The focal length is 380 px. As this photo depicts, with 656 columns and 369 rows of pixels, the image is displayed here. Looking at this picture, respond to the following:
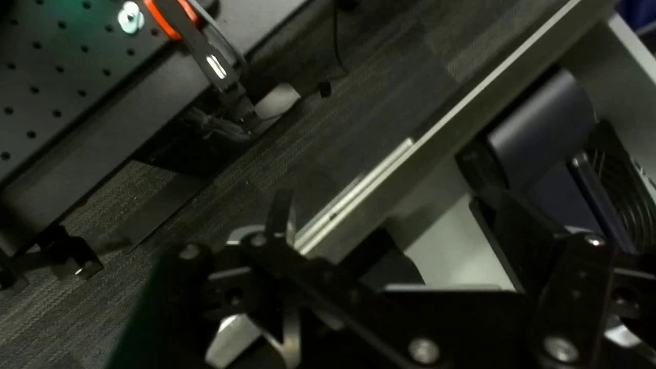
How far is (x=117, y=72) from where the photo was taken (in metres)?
0.300

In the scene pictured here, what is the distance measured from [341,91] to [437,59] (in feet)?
1.062

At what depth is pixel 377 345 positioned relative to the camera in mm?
71

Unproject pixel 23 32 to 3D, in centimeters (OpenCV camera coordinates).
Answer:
(-23.5, -11.8, 29.0)

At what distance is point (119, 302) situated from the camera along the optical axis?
107.5 cm

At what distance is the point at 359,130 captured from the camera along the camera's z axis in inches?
44.37

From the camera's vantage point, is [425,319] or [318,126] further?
[318,126]

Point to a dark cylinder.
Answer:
(544, 123)

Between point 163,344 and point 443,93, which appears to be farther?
point 443,93

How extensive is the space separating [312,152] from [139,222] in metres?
0.548

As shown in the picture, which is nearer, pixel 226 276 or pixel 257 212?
pixel 226 276

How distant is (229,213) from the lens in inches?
42.39

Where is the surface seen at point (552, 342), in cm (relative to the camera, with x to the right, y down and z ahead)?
(4.1, 2.9, 6.9)

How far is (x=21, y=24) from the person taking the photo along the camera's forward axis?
0.951 ft

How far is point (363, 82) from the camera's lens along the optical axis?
44.90 inches

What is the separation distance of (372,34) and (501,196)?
109.9cm

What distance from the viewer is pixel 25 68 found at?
11.25 inches
